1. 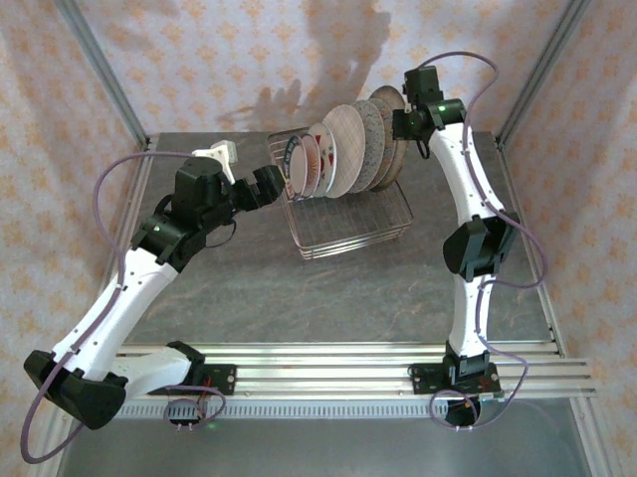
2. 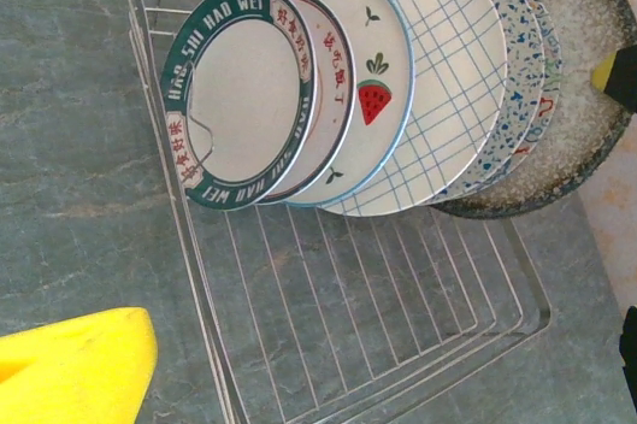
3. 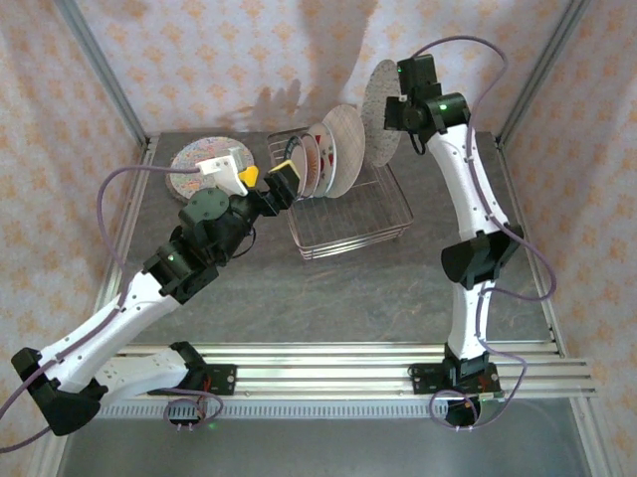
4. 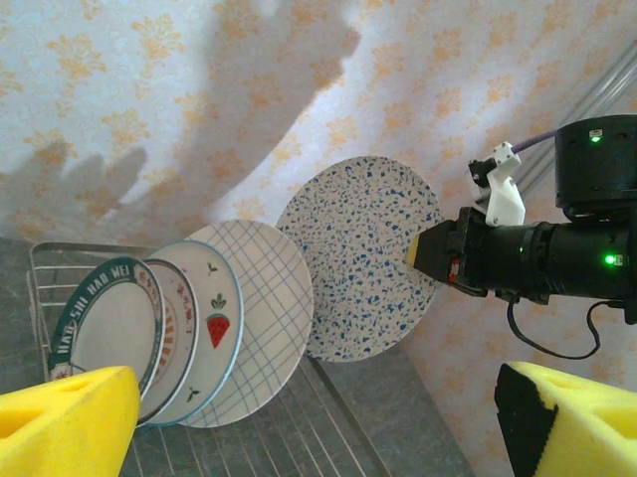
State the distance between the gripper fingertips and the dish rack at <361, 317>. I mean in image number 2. 39.0 cm
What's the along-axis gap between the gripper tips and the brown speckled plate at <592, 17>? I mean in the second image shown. 37.4 cm
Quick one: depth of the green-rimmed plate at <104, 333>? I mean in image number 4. 41.8 cm
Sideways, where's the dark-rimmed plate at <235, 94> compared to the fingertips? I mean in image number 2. left 12.3 cm
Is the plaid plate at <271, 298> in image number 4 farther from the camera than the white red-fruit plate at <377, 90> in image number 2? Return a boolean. true
